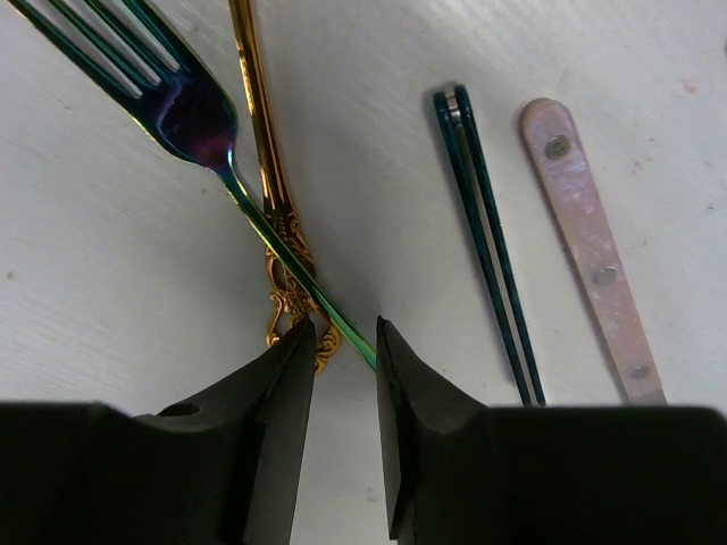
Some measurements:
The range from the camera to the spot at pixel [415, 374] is 0.095 m.
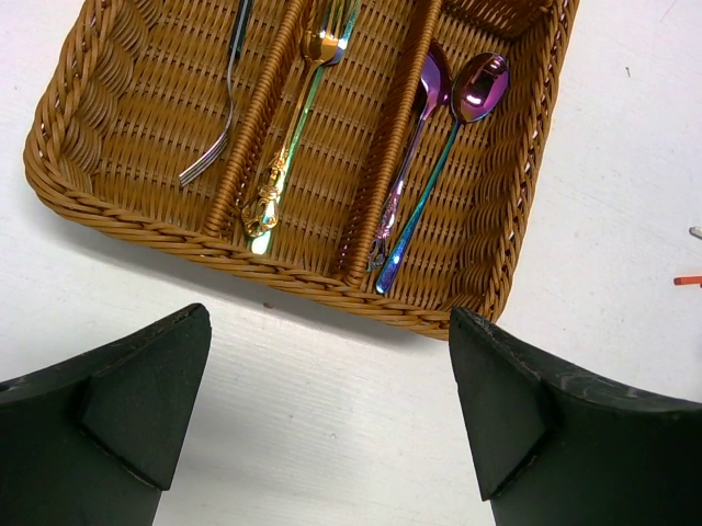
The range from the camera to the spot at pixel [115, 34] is 0.247 m.
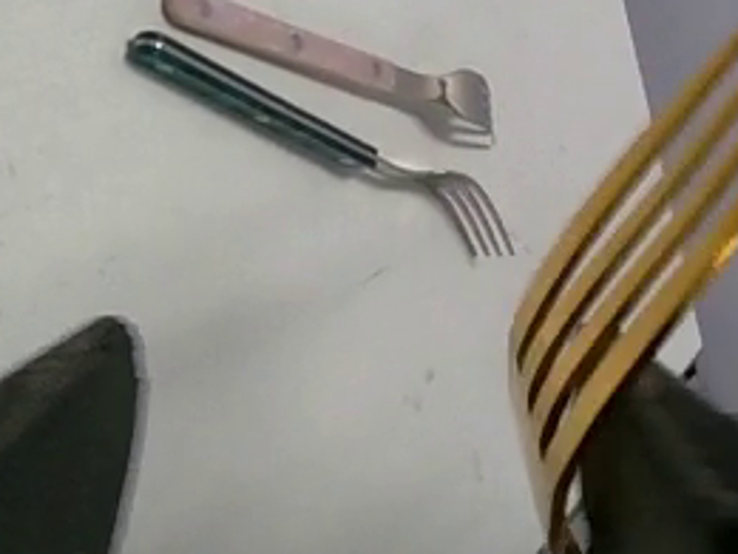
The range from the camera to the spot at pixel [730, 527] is 0.081 m.
